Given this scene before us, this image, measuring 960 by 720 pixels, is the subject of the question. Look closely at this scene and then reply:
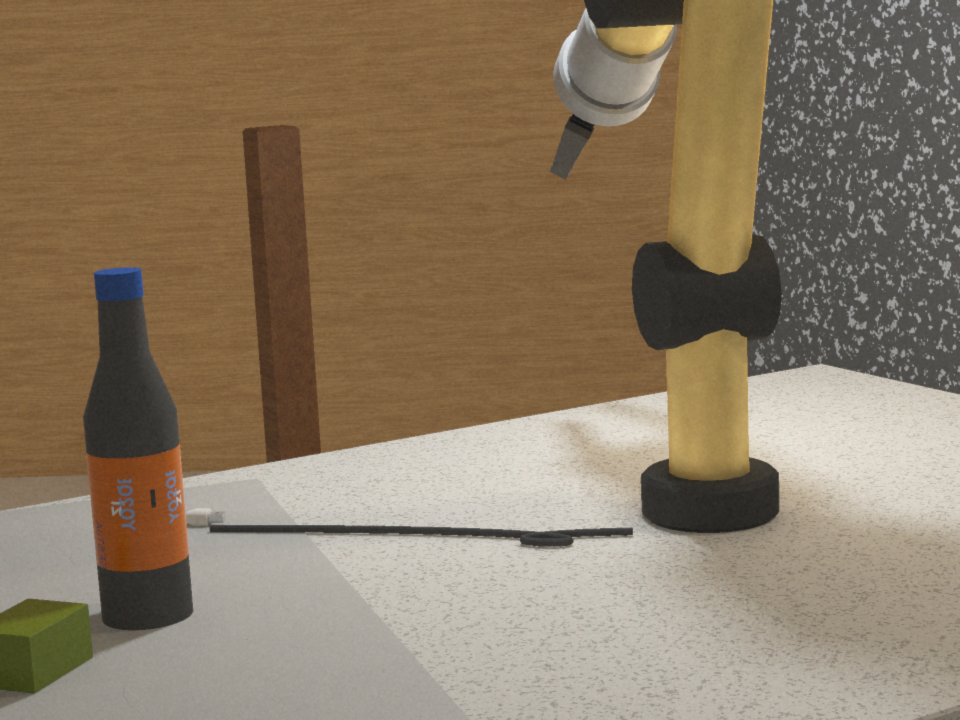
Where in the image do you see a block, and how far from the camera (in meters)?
(42,643), 1.057 meters

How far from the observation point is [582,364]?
478.6 cm

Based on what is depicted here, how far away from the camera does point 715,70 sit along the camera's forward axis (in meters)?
1.220

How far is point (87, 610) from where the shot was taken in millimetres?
1100

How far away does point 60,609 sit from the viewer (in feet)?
3.580

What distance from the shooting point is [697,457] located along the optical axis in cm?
131.5

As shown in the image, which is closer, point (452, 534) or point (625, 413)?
point (452, 534)

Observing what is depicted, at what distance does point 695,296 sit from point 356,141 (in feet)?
11.484

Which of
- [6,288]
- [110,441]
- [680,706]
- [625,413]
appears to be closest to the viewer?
[680,706]

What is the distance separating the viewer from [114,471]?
3.720ft

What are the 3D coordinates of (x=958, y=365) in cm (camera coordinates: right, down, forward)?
(57.3, 0.7, 213.0)

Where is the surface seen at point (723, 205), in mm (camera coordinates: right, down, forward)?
(172, -109, 1259)

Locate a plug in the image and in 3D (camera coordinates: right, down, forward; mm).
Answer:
(204,517), at (-213, 122, 1378)

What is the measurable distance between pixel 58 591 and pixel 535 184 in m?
3.540

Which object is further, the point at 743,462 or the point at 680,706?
the point at 743,462

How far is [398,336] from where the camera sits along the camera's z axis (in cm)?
479.8

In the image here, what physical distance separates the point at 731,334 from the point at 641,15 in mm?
239

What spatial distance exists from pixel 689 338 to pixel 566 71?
26.5cm

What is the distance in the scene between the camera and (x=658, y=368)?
15.671 feet
